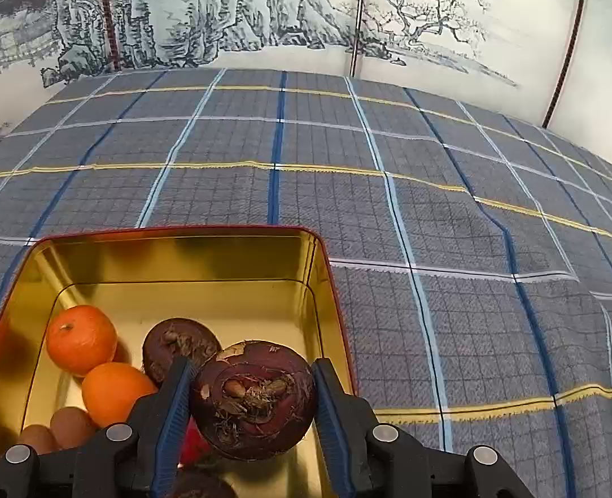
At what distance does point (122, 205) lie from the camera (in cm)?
26.6

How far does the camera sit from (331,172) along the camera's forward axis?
0.33 metres

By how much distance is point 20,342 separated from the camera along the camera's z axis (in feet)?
0.46

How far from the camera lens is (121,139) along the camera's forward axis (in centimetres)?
34.5

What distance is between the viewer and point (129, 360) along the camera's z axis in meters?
0.17

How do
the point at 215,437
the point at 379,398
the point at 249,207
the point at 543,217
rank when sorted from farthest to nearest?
the point at 543,217 → the point at 249,207 → the point at 379,398 → the point at 215,437

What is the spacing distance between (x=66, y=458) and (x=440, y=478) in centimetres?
8.9

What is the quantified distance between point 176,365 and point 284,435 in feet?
0.13

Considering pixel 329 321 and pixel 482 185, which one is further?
pixel 482 185

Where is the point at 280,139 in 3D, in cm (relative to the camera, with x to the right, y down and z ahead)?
(-2.5, -11.8, 36.2)

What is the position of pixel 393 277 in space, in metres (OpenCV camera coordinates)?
(0.063, 0.019, 0.245)

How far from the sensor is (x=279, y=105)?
43.0 centimetres

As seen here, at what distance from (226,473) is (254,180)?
236mm

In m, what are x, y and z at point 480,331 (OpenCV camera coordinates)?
(0.127, 0.055, 0.222)

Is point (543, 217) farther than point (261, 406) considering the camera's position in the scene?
Yes

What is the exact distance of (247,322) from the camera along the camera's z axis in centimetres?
20.3

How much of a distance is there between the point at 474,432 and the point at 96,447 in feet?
0.65

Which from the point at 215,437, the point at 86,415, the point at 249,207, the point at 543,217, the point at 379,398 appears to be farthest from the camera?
the point at 543,217

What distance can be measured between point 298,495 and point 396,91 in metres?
0.57

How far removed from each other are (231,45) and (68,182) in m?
0.47

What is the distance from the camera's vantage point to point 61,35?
0.50 m

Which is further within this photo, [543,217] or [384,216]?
[543,217]

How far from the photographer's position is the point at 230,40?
1.944 ft
